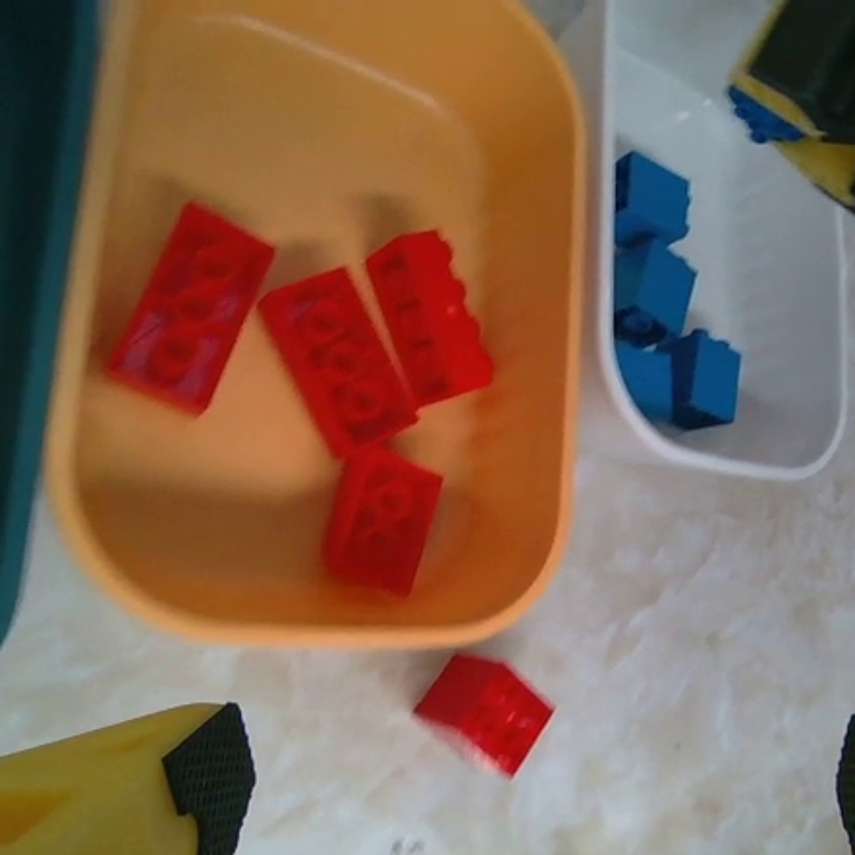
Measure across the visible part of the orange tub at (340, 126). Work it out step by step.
Actual size ≈ 16.6 cm
Opposite edges: (66, 311), (578, 328)
Size in the image = √((578 - 66)² + (328 - 311)²) = 512 px
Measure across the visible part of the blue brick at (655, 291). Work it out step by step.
Actual size ≈ 4.7 cm
Opposite edges: (655, 244), (655, 342)
Size in the image = 342 - 244 = 98 px
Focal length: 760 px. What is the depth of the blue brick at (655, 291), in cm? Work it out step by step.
Distance from the camera = focal length × actual size / size in the image = 760 × 4.7 / 98 = 36.4 cm
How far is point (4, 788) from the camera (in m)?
0.070
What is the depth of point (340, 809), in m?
0.284
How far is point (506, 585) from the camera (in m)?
0.273
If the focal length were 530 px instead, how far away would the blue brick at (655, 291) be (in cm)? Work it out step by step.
Distance from the camera = focal length × actual size / size in the image = 530 × 4.7 / 98 = 25.4 cm
